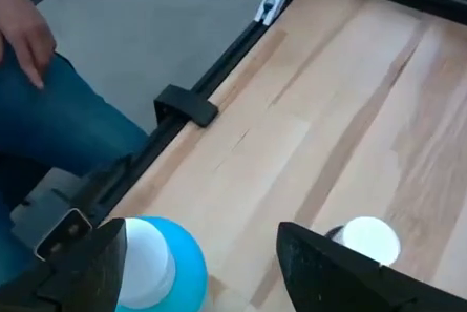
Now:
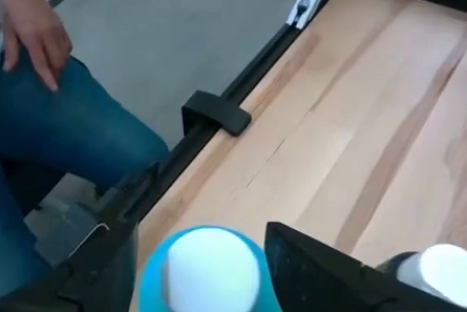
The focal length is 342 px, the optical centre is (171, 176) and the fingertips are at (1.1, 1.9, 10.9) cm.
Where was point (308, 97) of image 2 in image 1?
[271, 90]
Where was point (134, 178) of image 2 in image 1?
[106, 167]
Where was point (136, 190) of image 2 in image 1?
[110, 179]
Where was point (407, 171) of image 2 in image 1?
[359, 158]
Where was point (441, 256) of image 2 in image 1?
[361, 226]
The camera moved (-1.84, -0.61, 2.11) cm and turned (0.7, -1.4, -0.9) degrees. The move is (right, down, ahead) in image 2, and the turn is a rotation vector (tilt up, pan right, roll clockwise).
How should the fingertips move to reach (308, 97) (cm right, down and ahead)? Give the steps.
In image 1: (271, 90)
Lens distortion: small
Corrected for the turn = (271, 90) rotated by (-0.7, 1.4, 0.9) degrees = (281, 95)
Shift in x = 281 - 308 = -27 px
Pixels from centre = 281 - 171 = 110 px
Depth = (focal length × move right - pixels from centre × move ahead) / shift = (342 × (-1.84) - 110 × 2.11) / (-27) = (-629.28 - 232.1) / (-27) = -861.38 / (-27) = 31.9 cm
Right of the camera = (x - centre x) × depth / focal length = (308 - 171) × 31.9 / 342 = 12.8 cm
Down from the camera = (y - centre y) × depth / focal length = (97 - 176) × 31.9 / 342 = -7.4 cm
From the fingertips = (right, down, depth) - fingertips = (12.8, -7.4, 31.9) - (1.1, 1.9, 10.9) = (11.7, -9.3, 21.0) cm
Is that point where the fingertips would close? no
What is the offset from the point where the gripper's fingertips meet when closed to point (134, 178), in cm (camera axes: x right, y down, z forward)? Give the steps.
In image 1: (106, 167)
Lens distortion: small
Corrected for the turn = (106, 167) rotated by (-0.7, 1.4, 0.9) degrees = (115, 170)
Shift in x = 115 - 134 = -19 px
Pixels from centre = 115 - 171 = -56 px
Depth = (focal length × move right - pixels from centre × move ahead) / shift = (342 × (-1.84) - (-56) × 2.11) / (-19) = (-629.28 - (-118.16)) / (-19) = -511.12 / (-19) = 26.9 cm
Right of the camera = (x - centre x) × depth / focal length = (134 - 171) × 26.9 / 342 = -2.9 cm
Down from the camera = (y - centre y) × depth / focal length = (178 - 176) × 26.9 / 342 = 0.2 cm
From the fingertips = (right, down, depth) - fingertips = (-2.9, 0.2, 26.9) - (1.1, 1.9, 10.9) = (-4.0, -1.7, 16.0) cm
Is that point where the fingertips would close? no
